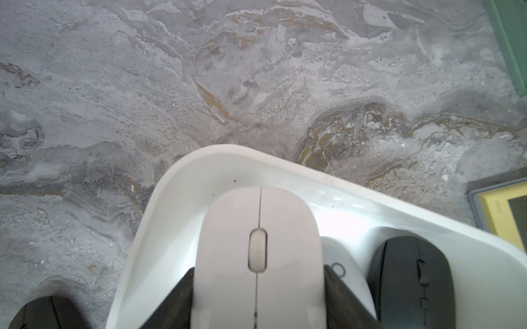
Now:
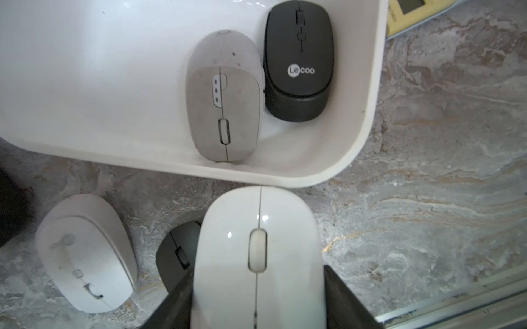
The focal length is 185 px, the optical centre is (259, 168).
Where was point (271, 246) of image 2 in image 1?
moved
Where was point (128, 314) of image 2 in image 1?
out of view
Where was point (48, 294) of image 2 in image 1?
out of view
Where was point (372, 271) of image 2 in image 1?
out of view
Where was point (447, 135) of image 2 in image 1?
out of view
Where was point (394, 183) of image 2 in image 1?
out of view
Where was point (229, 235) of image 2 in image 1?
moved
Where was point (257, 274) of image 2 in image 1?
moved
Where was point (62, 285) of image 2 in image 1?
out of view
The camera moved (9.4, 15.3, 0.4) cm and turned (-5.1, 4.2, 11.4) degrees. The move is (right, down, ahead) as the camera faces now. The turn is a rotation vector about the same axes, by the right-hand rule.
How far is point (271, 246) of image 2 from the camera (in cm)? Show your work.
Same point in image 1: it moved, so can't triangulate
Estimated depth ≈ 7.3 cm
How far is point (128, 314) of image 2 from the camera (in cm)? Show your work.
Same point in image 1: out of view, so can't triangulate
Estimated depth ≈ 16.9 cm
